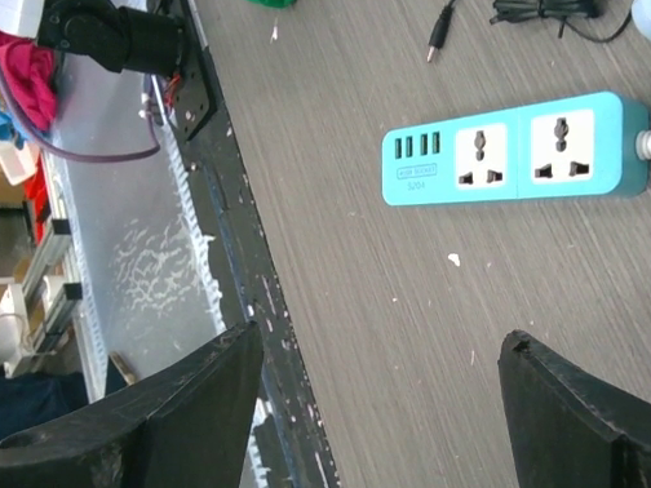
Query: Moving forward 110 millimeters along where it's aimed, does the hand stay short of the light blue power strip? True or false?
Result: True.
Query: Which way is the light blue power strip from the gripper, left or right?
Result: right
